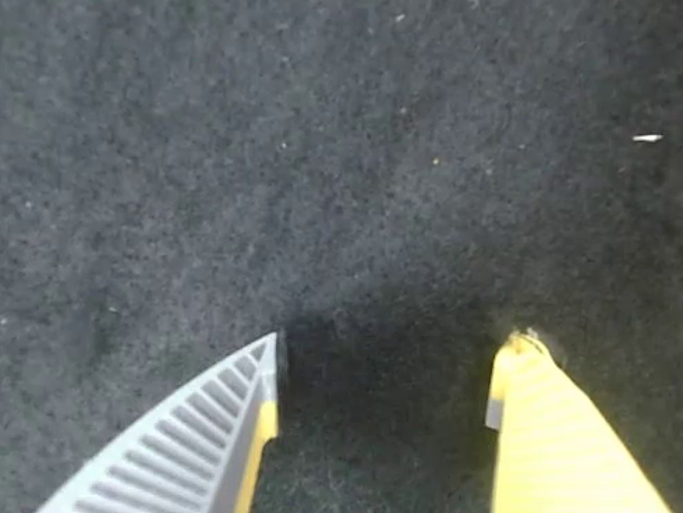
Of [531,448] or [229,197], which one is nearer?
[531,448]

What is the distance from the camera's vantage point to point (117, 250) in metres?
0.122

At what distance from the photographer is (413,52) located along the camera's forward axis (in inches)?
4.50

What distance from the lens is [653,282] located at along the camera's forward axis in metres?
0.128

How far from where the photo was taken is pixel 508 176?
0.121 meters

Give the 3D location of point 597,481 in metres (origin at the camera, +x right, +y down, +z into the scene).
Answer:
(0.034, 0.030, 0.087)

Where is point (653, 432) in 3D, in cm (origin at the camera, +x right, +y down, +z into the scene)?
(6.5, 3.7, 13.6)

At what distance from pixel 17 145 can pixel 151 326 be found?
0.042 meters

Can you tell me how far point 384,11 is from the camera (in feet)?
0.369

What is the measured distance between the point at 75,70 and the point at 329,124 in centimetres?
4.7

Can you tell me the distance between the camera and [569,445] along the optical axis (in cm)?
9.4

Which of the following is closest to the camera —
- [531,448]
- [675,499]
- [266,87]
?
[531,448]

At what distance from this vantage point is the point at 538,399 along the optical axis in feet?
0.348

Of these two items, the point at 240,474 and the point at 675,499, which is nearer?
the point at 240,474

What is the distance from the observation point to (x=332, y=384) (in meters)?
0.131

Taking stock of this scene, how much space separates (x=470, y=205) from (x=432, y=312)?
23mm

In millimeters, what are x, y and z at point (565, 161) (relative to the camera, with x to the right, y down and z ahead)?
(42, -18, 121)

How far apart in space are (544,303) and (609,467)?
43mm

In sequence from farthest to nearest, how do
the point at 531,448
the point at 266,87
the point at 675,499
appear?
the point at 675,499
the point at 266,87
the point at 531,448

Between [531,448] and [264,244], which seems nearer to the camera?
[531,448]

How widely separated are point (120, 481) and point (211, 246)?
0.162 feet

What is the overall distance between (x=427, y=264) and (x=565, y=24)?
1.94 inches

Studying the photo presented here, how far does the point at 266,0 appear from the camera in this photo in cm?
11.1
